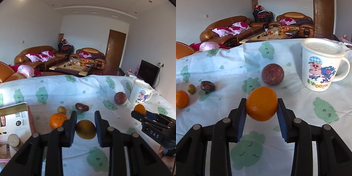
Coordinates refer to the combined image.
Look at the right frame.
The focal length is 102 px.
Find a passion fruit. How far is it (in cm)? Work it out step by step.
Location: (273, 74)
Opposite edges: (261, 74), (284, 74)
Size in the image = 284 - 261 = 23 px
Physical size ≈ 5.0 cm
Distance = focal length · physical size / size in the image = 102 · 5.0 / 23 = 22.2 cm
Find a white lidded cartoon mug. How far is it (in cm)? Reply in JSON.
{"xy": [322, 64], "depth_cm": 15.7}
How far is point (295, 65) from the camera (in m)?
0.270
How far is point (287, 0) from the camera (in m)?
3.173
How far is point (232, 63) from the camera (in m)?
0.279
